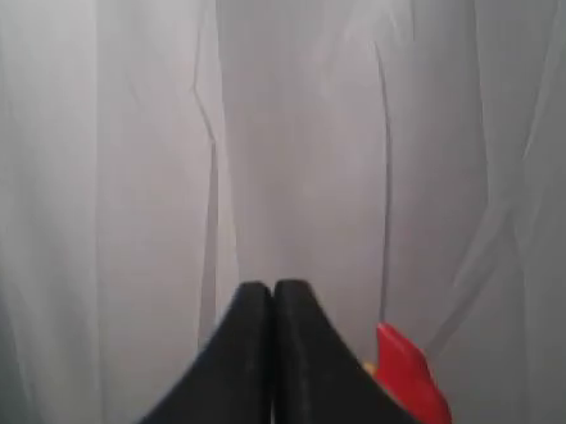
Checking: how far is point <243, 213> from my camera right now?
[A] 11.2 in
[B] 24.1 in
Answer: B
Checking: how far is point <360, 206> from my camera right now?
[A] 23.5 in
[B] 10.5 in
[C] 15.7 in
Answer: A
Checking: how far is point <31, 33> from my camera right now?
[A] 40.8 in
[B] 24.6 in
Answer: B
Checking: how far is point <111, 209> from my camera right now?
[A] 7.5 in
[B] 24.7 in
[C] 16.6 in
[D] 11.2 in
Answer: B
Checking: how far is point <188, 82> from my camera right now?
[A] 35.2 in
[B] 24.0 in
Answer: B
